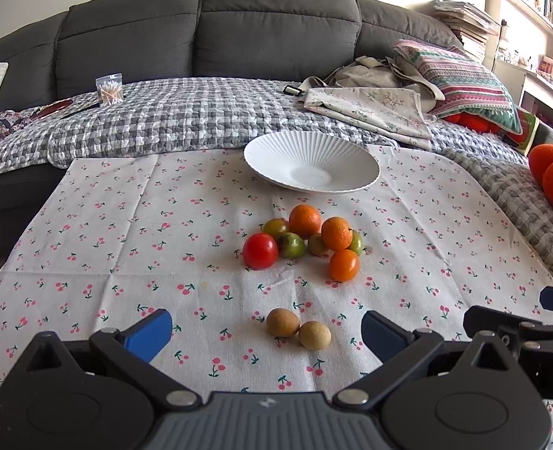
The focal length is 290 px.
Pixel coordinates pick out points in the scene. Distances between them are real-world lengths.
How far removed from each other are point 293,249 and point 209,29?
3.127 ft

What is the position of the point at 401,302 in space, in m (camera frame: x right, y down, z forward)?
(0.133, 0.080, 0.281)

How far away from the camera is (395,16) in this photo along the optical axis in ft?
2.966

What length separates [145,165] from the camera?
484mm

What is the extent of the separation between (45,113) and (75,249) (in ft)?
2.487

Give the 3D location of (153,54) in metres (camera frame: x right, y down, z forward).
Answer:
(-0.428, -0.616, 0.842)

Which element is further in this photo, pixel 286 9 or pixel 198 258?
pixel 286 9

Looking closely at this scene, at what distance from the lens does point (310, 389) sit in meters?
0.206

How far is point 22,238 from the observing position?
0.309m

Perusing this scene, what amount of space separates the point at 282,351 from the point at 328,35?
1038mm

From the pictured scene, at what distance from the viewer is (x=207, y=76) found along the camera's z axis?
3.012 feet

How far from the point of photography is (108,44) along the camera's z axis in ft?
2.610

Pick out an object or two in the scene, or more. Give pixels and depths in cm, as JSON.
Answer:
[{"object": "white ribbed bowl", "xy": [311, 167], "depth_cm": 49.6}, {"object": "cherry-print cloth", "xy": [114, 231], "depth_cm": 34.0}, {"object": "orange tomato", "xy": [344, 265], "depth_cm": 29.4}]

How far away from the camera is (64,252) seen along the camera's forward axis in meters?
0.300

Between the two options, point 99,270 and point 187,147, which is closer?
point 99,270

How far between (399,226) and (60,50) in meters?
1.303

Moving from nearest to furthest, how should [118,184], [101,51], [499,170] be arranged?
[118,184], [499,170], [101,51]

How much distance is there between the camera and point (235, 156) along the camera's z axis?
0.513 metres
